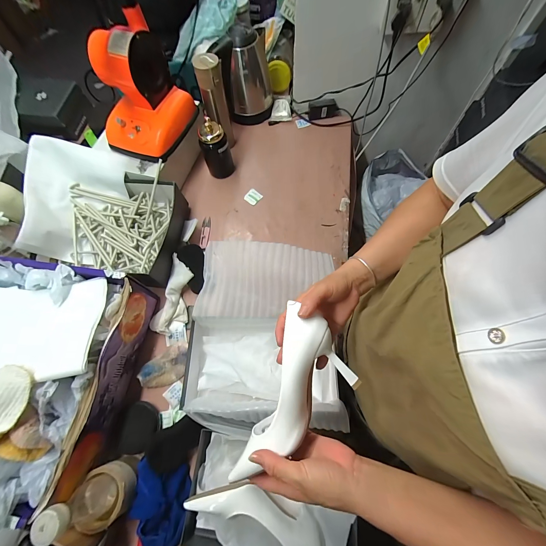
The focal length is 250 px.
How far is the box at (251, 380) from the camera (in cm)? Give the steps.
Opposite edges: (182, 407), (344, 407)
Actual size ≈ 33.1 cm
Apparent size = 344 - 182 = 162 px
Distance from the camera = focal length × actual size / apparent size = 250 × 33.1 / 162 = 51.1 cm
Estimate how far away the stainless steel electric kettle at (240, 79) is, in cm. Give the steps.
Opposite edges: (235, 22), (248, 125)
Actual size ≈ 31.8 cm
Apparent size = √((248 - 235)² + (125 - 22)²) = 104 px
Distance from the camera = focal length × actual size / apparent size = 250 × 31.8 / 104 = 76.4 cm
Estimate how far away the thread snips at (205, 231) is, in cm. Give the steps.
Opposite edges: (207, 217), (203, 248)
Actual size ≈ 8.7 cm
Apparent size = √((207 - 203)² + (248 - 217)²) = 31 px
Distance from the camera = focal length × actual size / apparent size = 250 × 8.7 / 31 = 70.2 cm
